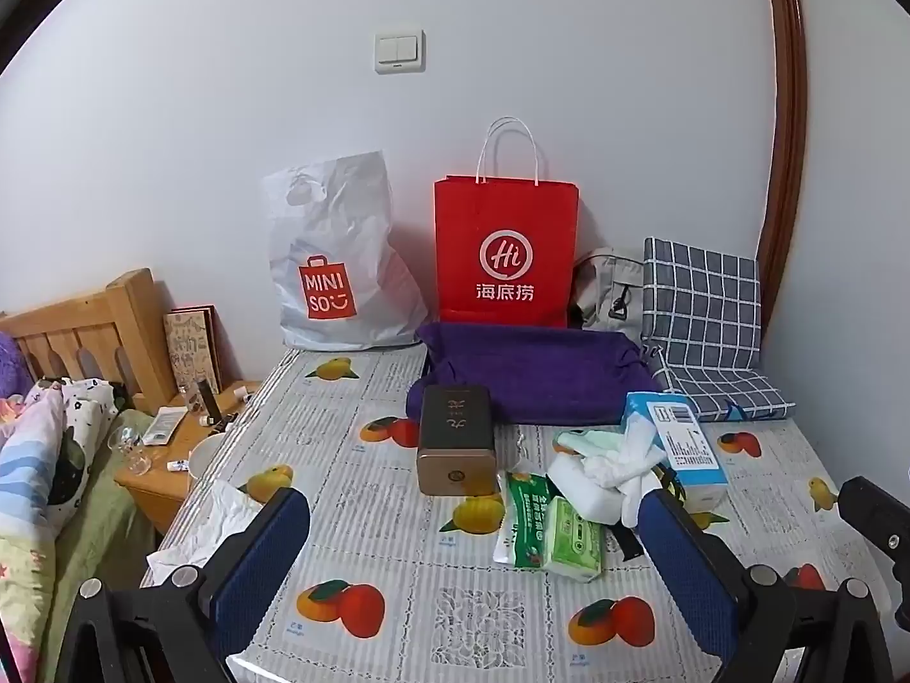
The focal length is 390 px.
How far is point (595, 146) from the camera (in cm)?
61.7
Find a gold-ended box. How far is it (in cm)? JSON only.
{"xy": [459, 440], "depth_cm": 40.0}
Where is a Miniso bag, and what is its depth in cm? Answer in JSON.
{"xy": [334, 261], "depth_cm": 53.1}
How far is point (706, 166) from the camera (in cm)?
61.7
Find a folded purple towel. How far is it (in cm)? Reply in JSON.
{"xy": [533, 376], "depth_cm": 60.4}
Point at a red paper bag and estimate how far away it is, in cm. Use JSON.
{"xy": [507, 248], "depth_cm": 60.9}
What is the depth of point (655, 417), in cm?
44.1
